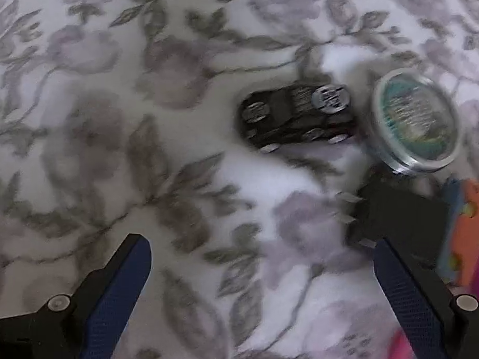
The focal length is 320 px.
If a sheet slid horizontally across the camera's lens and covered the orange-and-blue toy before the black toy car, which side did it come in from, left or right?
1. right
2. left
1. right

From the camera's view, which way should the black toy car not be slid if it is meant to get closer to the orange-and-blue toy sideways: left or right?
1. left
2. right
1. left

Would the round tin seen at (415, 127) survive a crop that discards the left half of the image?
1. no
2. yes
2. yes

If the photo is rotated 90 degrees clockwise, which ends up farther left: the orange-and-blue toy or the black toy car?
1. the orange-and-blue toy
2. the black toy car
1. the orange-and-blue toy

